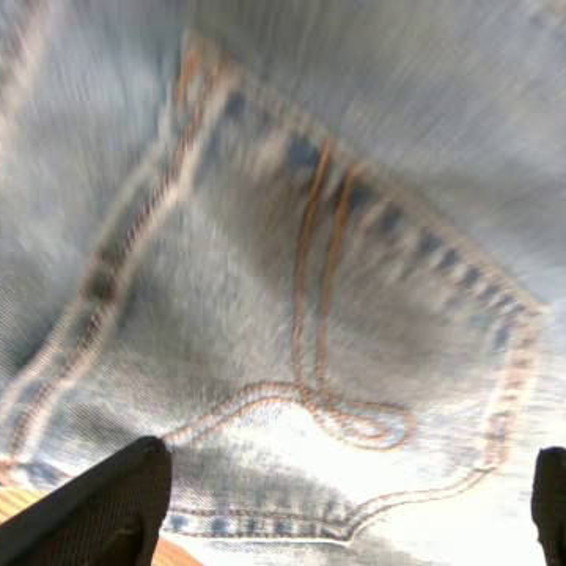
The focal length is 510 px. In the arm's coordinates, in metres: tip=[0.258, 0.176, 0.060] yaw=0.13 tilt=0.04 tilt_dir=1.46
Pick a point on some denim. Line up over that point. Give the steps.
Denim: pixel (373, 244)
Going straight down, the gripper lands at: (350, 299)
Gap right in the image ≈ 0.006 m
Gap up in the image ≈ 0.018 m
Image right, in the arm's axes = (cos(yaw), sin(yaw)) = (cos(0.13), sin(0.13)) = (0.992, 0.130)
Image up, in the arm's axes = (-sin(yaw), cos(yaw)) = (-0.130, 0.992)
Move = gap right × image right + gap up × image up = 0.006 × (0.992, 0.130) + 0.018 × (-0.130, 0.992) = (0.004, 0.019) m
Goal = tip + move = (0.258, 0.176) + (0.004, 0.019) = (0.262, 0.195) m
Distance to move = √(0.004² + 0.019²) = 0.019 m
Lined up already (within 0.02 m)? 0.019 < 0.02, so yes
